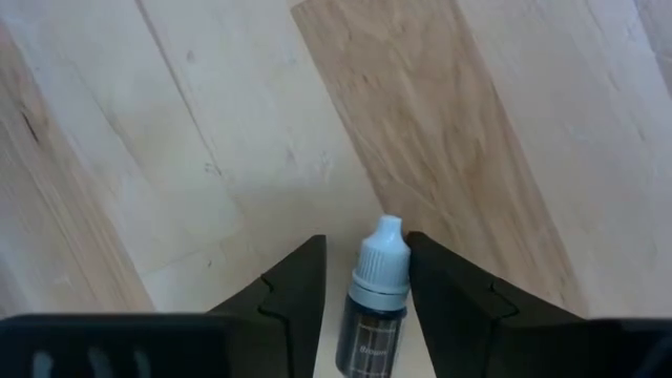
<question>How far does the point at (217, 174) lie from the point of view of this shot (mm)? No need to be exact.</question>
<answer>106 mm</answer>
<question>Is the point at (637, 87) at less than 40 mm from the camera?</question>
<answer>no</answer>
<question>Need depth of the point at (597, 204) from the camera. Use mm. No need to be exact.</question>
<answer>100 mm</answer>
